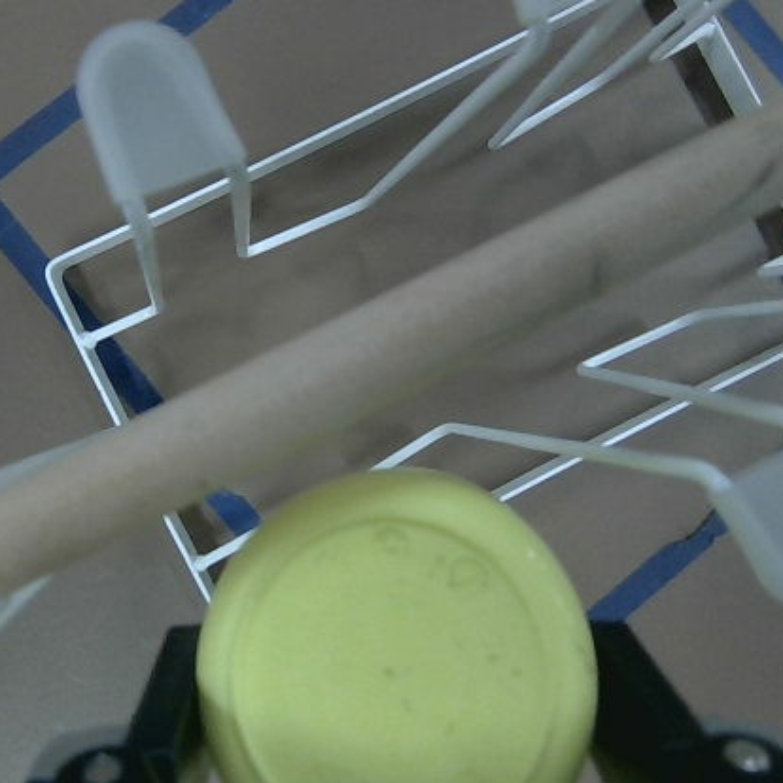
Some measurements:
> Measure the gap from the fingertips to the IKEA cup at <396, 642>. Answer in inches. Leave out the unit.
1.3
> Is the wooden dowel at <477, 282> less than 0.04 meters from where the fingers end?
no
